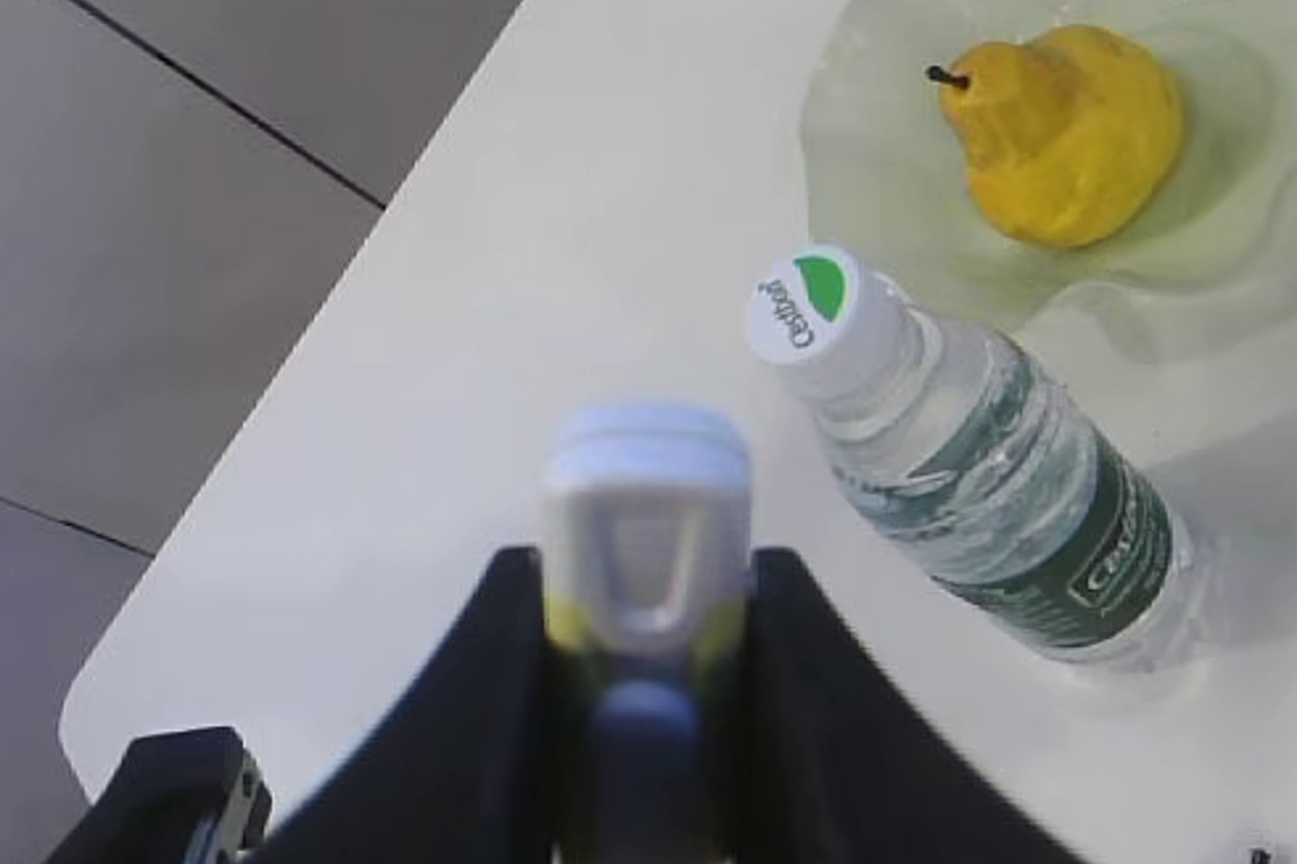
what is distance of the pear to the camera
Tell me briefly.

Approximately 41.8 cm.

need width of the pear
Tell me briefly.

Around 7.2 cm, I'd say.

